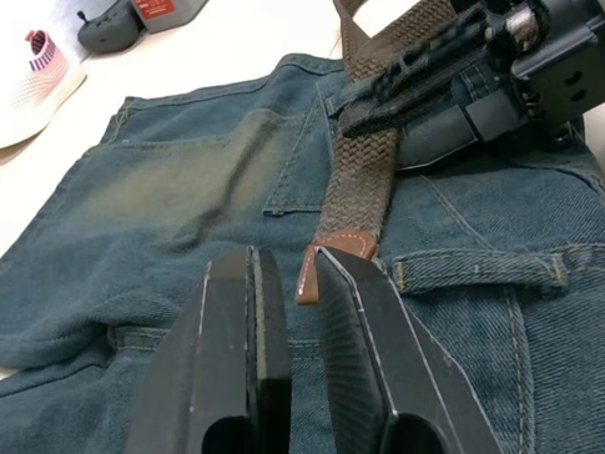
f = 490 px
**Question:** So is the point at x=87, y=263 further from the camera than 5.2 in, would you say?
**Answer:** yes

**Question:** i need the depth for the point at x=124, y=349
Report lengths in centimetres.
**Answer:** 24.1 cm

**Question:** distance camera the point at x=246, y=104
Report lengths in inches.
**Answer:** 15.1 in

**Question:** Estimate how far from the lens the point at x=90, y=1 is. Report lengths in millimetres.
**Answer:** 627 mm

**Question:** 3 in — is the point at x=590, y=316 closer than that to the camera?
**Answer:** no

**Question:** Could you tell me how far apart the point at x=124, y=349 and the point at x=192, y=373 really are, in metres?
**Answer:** 0.202 m

